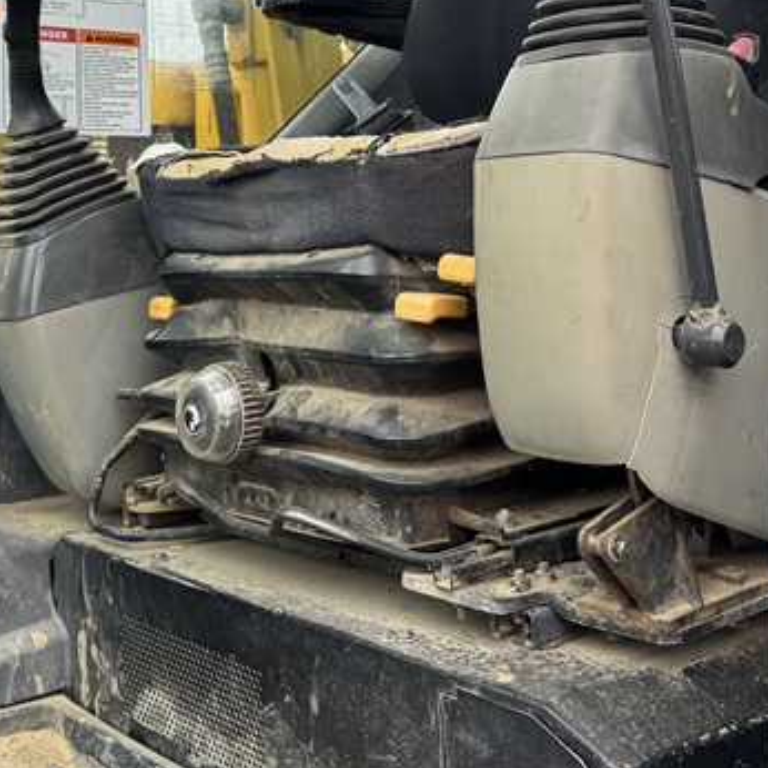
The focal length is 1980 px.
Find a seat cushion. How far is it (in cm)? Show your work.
Pixel: (320, 196)
Edge pixels: (147, 205), (471, 187)
Apparent size = √((471 - 147)² + (205 - 187)²) = 324 px
Physical size ≈ 26.7 cm
Depth = focal length · physical size / apparent size = 1980 · 26.7 / 324 = 163.2 cm
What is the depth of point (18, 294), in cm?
182.0
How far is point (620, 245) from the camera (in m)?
1.362
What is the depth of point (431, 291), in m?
1.572
